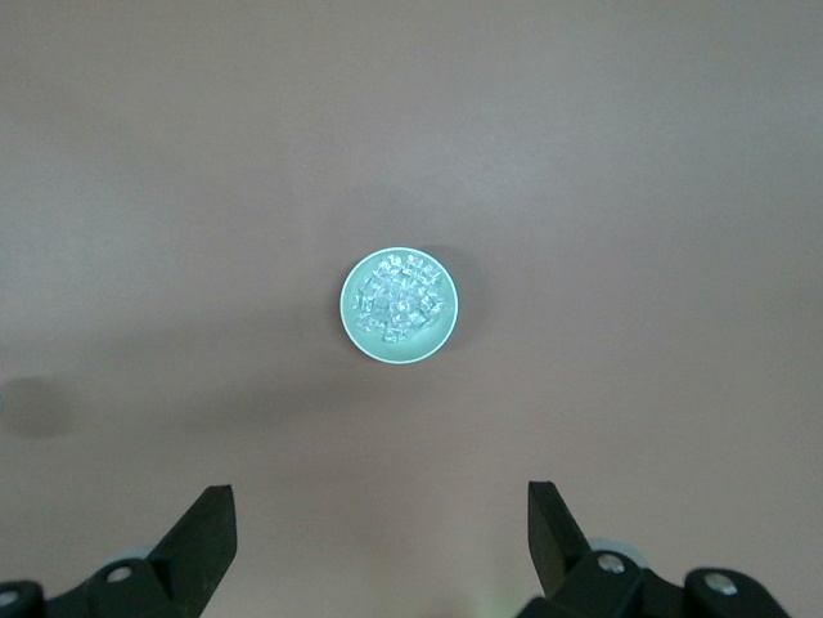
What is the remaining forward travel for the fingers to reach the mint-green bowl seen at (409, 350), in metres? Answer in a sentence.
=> Moving straight along its axis, the tool tip reaches the level of the mint-green bowl seen at (409, 350) after 0.432 metres.
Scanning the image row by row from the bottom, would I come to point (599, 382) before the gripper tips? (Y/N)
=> N.
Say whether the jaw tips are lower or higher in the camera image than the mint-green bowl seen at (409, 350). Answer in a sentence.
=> In the camera image, the jaw tips appear lower than the mint-green bowl seen at (409, 350).
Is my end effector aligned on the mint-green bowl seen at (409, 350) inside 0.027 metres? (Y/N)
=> N
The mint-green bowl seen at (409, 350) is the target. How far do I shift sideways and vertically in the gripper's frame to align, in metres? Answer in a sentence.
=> Move the gripper 0.009 metres to the right and 0.038 metres down.
